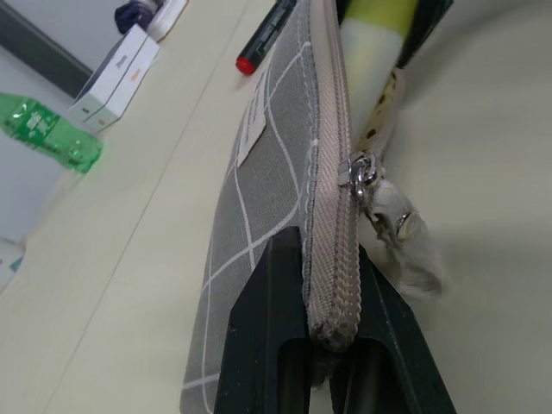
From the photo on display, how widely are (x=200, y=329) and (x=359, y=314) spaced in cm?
9.9

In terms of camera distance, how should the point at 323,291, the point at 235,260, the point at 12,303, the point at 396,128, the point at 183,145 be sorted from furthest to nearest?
the point at 12,303 → the point at 183,145 → the point at 396,128 → the point at 235,260 → the point at 323,291

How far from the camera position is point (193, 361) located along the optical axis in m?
0.140

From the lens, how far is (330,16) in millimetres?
106

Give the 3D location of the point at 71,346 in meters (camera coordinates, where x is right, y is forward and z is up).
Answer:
(-0.160, 0.265, -0.109)

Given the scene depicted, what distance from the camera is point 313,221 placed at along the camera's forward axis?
0.230 ft

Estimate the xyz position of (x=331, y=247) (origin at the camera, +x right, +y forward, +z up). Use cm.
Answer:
(1.1, 6.6, -0.8)

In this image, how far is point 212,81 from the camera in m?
0.360

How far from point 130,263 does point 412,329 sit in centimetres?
25.5

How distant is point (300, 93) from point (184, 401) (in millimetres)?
127

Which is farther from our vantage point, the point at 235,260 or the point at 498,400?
the point at 235,260

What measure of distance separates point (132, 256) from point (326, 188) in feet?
0.801

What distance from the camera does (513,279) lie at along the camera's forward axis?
9.9cm

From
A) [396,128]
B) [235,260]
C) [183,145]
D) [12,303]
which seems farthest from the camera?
[12,303]

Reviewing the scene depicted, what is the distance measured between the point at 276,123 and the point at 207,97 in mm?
244

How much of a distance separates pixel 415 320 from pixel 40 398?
0.302 metres

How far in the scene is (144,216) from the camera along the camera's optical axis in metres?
0.301

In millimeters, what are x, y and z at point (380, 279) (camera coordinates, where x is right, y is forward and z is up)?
(21, 68, -14)

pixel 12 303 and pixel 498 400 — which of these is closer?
pixel 498 400

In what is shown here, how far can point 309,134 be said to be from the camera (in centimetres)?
9.1

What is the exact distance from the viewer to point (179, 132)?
345 millimetres

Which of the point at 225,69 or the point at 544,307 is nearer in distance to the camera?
the point at 544,307

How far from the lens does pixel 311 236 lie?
0.225 feet
